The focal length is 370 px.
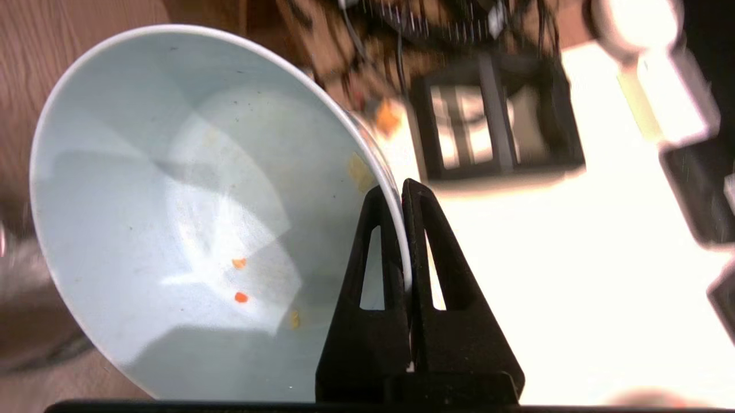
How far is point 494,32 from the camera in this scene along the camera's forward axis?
0.308 m

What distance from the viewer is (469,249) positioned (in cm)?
28.1

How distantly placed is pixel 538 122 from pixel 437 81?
8.9 cm

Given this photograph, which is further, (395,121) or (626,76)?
(626,76)

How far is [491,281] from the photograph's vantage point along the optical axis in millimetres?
279

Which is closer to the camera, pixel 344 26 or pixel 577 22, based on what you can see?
pixel 344 26

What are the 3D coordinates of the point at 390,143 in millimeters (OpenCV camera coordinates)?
(17, -51, 284)

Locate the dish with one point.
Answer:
[172, 201]

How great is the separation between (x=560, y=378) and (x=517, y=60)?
24.8cm

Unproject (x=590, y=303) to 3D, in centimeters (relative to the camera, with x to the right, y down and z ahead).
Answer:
(18.4, 7.7, 30.2)

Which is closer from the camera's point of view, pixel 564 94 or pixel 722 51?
pixel 564 94

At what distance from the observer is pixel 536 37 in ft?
1.137

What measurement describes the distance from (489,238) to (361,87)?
15.5 cm

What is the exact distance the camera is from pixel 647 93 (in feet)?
1.248

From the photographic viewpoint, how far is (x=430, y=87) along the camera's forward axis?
0.932 ft

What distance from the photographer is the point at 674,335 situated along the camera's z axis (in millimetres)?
320

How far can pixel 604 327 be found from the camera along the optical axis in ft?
0.983
